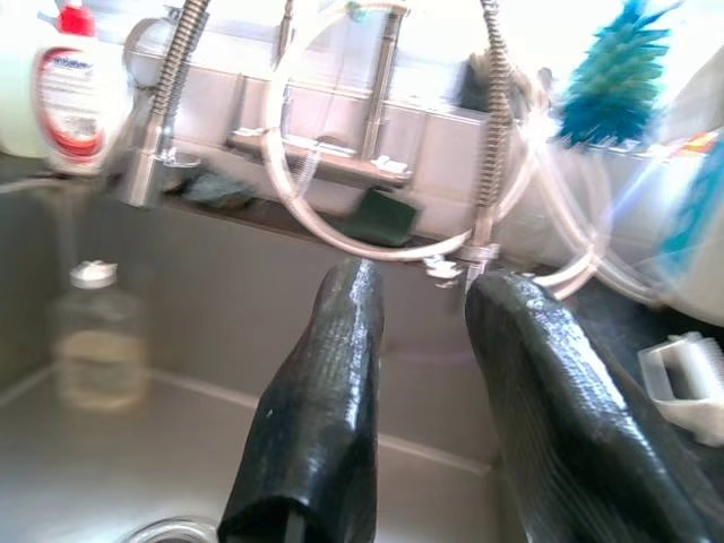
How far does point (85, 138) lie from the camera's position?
458 mm

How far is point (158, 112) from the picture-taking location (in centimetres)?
27.4

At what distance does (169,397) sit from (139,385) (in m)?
0.037

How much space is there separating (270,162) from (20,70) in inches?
11.15

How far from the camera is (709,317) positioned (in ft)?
1.065

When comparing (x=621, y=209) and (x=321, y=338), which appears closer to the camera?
(x=321, y=338)

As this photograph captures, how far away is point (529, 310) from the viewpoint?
0.074 meters

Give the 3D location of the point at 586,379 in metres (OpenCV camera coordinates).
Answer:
(0.030, 0.015, 0.060)

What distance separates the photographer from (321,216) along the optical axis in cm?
45.1

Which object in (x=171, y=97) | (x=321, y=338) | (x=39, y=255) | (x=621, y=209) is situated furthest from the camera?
(x=39, y=255)

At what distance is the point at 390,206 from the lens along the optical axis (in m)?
0.468

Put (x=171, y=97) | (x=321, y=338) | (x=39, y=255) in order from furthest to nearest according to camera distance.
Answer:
(x=39, y=255) > (x=171, y=97) > (x=321, y=338)

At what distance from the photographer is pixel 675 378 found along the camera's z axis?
263mm

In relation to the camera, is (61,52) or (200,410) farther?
(200,410)

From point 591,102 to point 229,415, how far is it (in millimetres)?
458

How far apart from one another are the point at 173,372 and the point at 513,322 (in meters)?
0.534

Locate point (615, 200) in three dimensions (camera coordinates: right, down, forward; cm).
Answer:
(22.8, -5.6, 41.1)

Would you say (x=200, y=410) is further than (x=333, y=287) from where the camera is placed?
Yes

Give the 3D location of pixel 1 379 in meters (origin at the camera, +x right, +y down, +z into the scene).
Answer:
(-0.369, 0.119, 0.467)

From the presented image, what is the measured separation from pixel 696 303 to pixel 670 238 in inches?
2.48

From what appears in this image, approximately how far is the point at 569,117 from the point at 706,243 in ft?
0.451

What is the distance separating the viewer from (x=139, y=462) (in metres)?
0.441

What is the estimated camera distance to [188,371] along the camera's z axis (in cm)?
52.9
